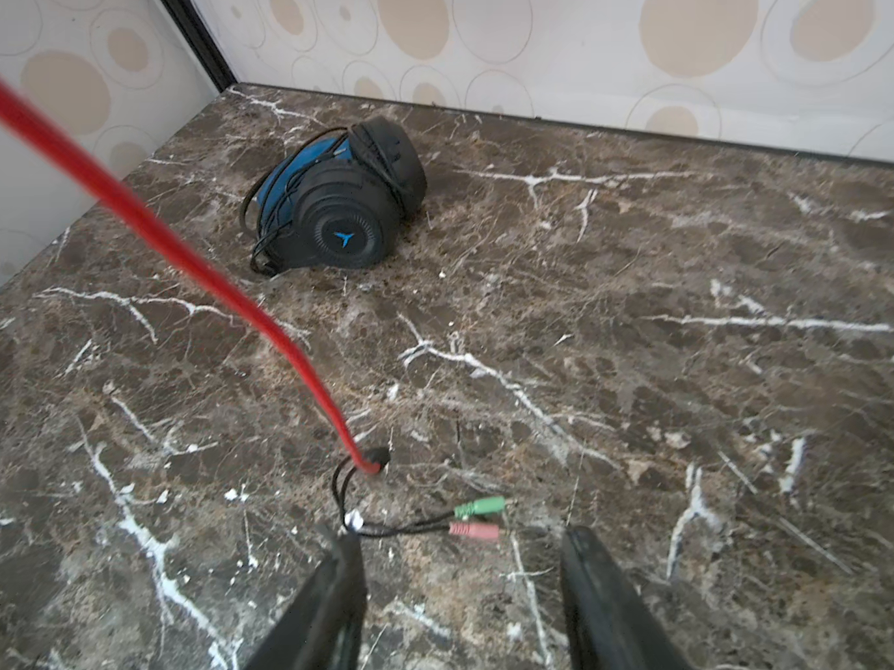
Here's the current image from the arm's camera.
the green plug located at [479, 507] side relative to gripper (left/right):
Right.
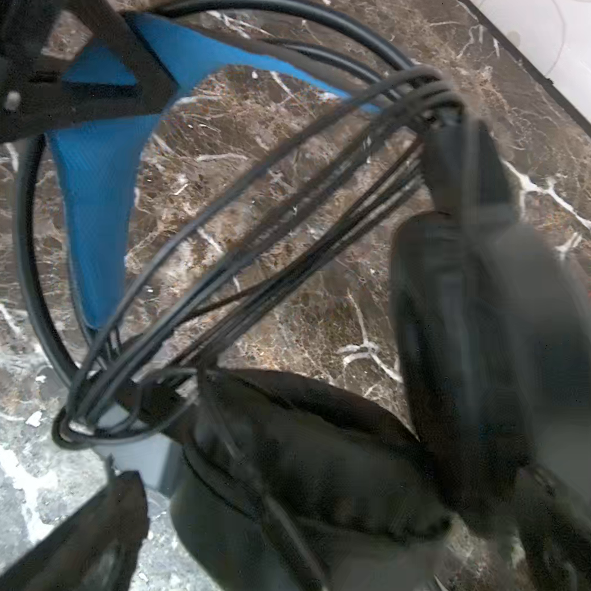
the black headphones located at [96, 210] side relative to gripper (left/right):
Left.
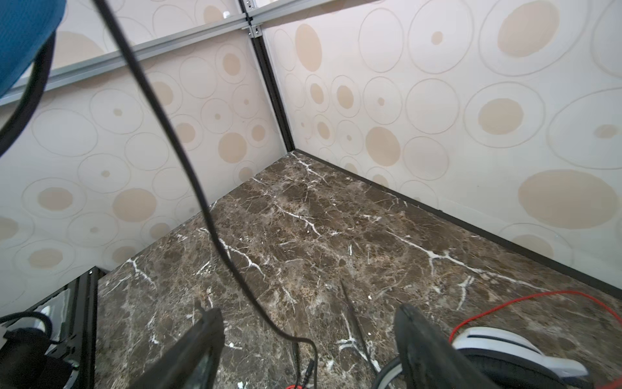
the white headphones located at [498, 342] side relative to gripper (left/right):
Right.
